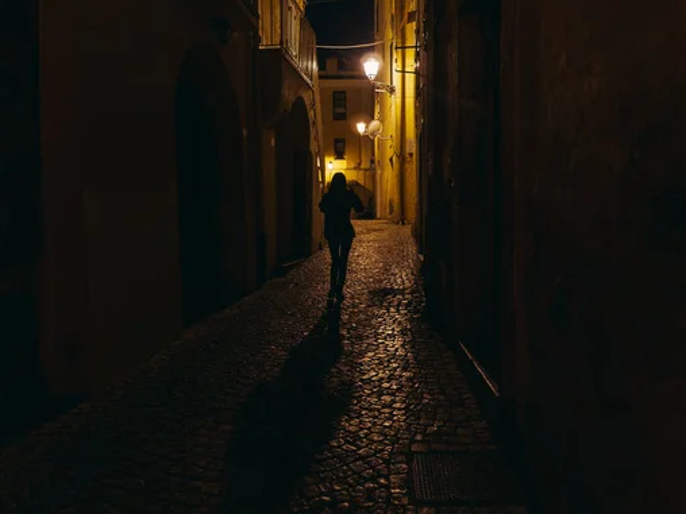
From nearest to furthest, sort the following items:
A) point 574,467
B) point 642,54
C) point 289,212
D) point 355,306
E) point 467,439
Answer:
point 642,54, point 574,467, point 467,439, point 355,306, point 289,212

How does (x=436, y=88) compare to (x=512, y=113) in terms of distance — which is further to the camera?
(x=436, y=88)

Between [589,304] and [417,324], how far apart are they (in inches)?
212

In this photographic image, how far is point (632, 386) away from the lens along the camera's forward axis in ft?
7.14

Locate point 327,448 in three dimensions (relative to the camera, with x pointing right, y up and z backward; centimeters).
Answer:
(-10, -125, -410)

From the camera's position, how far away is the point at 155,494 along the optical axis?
348cm

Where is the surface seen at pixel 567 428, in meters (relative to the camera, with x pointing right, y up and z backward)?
(1.00, -0.76, -2.80)

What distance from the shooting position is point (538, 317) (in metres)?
3.28

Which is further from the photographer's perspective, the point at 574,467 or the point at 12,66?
the point at 12,66

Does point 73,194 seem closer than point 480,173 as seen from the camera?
Yes

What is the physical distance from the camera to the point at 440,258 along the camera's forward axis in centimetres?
742

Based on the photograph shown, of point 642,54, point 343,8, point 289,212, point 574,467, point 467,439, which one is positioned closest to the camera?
point 642,54

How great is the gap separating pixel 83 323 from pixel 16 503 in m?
1.93

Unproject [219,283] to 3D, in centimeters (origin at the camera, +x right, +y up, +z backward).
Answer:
(-186, -41, -941)

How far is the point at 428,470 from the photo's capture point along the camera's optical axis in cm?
381

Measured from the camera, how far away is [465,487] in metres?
3.60

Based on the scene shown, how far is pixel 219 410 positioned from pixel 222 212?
5.09 metres

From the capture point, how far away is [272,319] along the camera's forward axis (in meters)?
8.13

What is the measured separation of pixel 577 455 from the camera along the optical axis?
8.79ft

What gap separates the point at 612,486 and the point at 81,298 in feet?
13.9

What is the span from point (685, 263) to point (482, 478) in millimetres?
2243

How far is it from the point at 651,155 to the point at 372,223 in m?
27.8

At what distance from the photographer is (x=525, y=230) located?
11.5 feet
